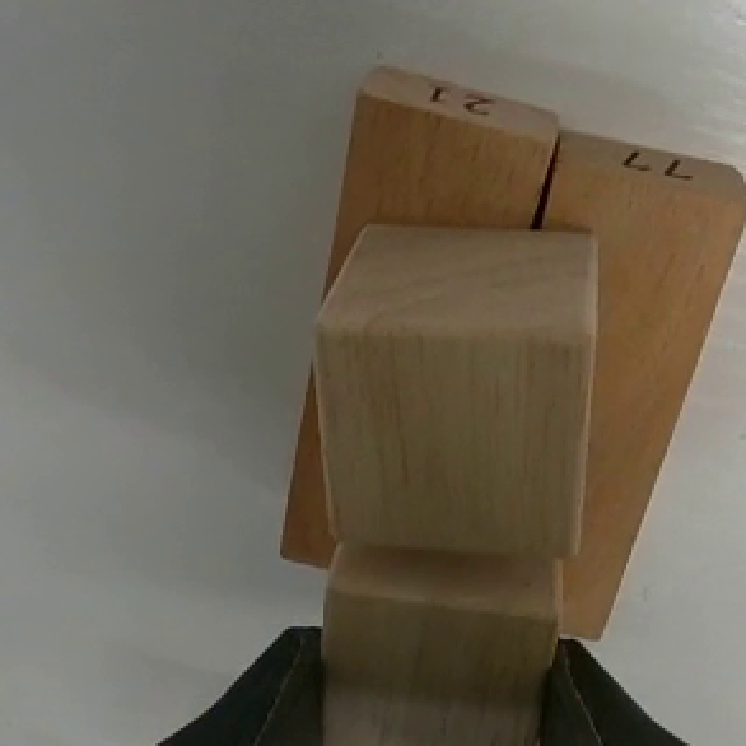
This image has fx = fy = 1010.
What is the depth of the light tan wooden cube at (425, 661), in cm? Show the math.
Actual size ≈ 2.8 cm
Edge pixels: (323, 653), (544, 672)
Apparent size = √((544 − 323)² + (672 − 653)²) = 222 px
Distance = focal length × actual size / apparent size = 1010 × 2.8 / 222 = 12.7 cm
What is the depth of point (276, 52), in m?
0.13
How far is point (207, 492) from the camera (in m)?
0.17
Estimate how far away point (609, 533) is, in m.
0.15
